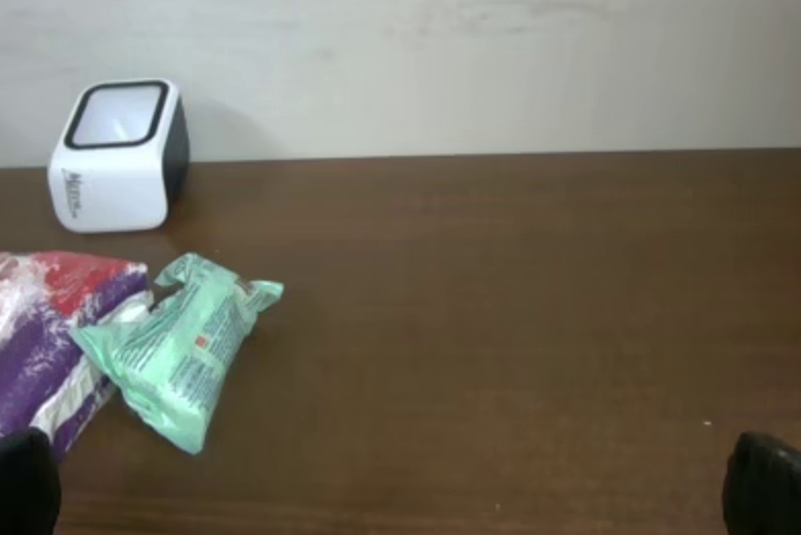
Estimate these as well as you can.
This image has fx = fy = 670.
[request] How far must I translate sideways so my jaws align with the green packet? A rough figure will do.
[reply] Left: 0.11 metres.
[request] How far forward of the tool tip is the green packet, along the tool axis? A rough figure will do.
[reply] 0.20 metres.
